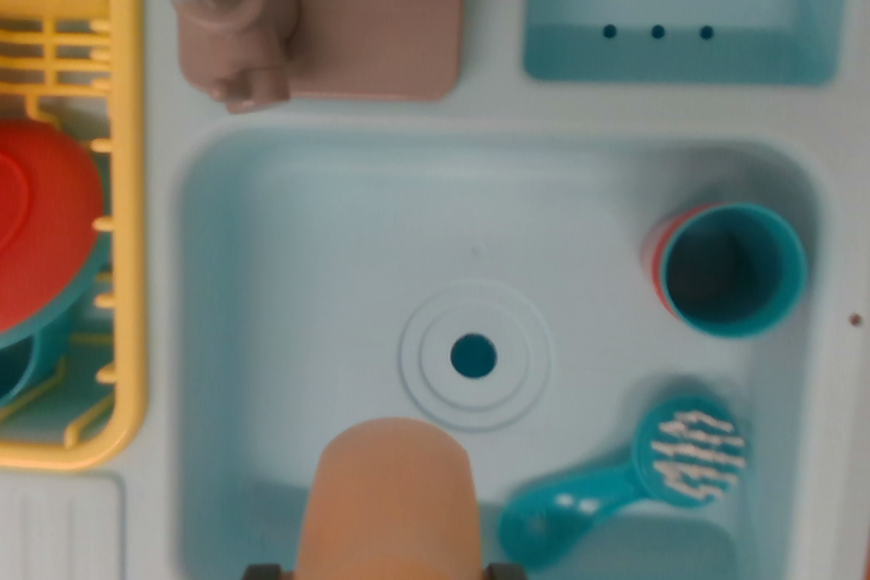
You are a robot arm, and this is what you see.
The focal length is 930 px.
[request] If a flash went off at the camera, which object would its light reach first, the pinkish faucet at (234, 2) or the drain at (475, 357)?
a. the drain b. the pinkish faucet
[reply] b. the pinkish faucet
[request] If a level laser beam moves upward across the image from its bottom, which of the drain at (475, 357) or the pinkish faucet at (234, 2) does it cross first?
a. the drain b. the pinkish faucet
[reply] a. the drain
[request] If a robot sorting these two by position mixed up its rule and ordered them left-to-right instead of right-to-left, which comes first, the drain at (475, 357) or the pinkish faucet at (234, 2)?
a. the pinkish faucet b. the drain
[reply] a. the pinkish faucet
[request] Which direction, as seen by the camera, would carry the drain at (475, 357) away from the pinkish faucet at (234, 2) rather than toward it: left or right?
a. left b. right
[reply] b. right
